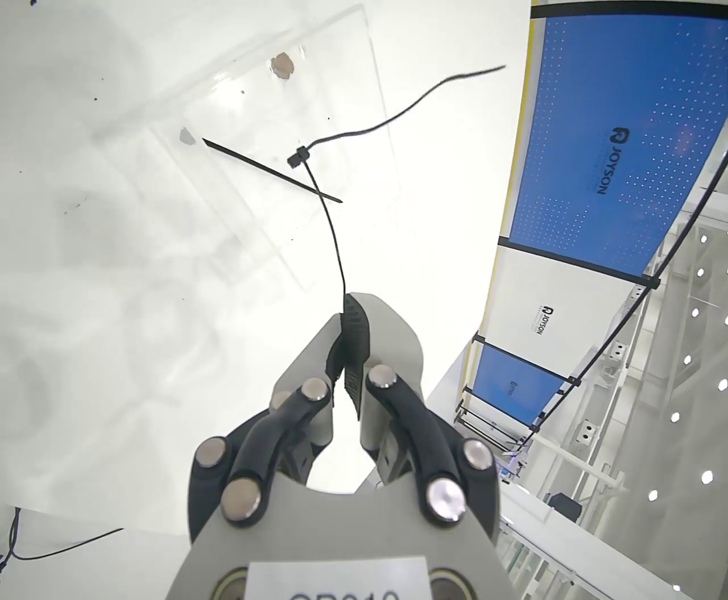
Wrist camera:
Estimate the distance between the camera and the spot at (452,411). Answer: About 412.7 centimetres
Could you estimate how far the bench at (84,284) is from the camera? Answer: About 12.0 centimetres
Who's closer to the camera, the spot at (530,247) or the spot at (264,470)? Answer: The spot at (264,470)
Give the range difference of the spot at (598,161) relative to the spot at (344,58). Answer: About 130.6 centimetres
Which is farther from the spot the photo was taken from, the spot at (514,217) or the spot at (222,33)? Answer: The spot at (514,217)
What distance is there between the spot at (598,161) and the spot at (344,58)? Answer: About 203.3 centimetres
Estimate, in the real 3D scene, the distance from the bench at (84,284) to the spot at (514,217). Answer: About 254.4 centimetres
